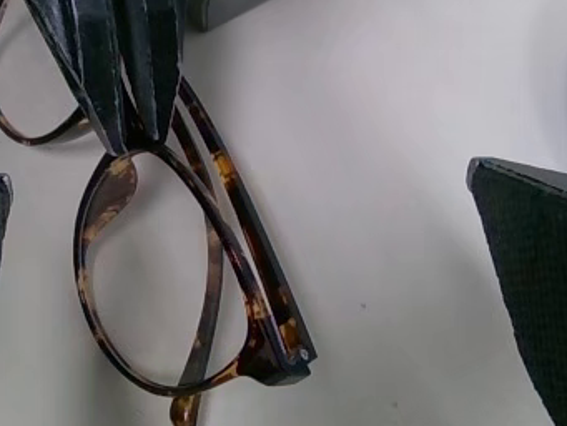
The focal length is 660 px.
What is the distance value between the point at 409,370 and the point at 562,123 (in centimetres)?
10.6

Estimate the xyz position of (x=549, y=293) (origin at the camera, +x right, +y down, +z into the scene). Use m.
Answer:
(0.033, 0.010, 0.089)

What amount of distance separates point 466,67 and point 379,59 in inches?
1.18

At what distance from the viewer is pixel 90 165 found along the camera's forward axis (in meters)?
0.164

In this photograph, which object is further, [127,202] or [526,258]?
[127,202]

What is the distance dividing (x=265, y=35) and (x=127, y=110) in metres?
0.089

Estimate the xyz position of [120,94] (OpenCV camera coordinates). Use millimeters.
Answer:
(-31, -23, 122)

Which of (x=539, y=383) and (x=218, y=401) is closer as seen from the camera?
(x=539, y=383)

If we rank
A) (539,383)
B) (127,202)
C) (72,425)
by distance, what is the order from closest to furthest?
(539,383) → (72,425) → (127,202)

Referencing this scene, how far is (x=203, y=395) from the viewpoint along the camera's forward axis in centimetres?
14.7

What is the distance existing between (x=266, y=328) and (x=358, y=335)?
24mm

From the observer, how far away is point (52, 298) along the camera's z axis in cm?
14.6

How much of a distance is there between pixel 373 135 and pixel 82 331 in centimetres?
10.2

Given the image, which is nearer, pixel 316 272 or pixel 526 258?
pixel 526 258

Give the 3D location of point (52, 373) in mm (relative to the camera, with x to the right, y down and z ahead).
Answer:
(-49, 35, 138)

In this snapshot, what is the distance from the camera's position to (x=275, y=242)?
0.559ft

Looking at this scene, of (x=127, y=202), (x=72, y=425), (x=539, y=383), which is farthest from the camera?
(x=127, y=202)

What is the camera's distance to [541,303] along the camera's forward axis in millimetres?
91

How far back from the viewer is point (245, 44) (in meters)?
0.202

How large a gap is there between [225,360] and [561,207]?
0.087m

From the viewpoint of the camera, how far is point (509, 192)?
9.9 centimetres

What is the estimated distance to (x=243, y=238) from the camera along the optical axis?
0.166 meters

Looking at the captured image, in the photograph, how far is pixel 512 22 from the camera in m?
0.244
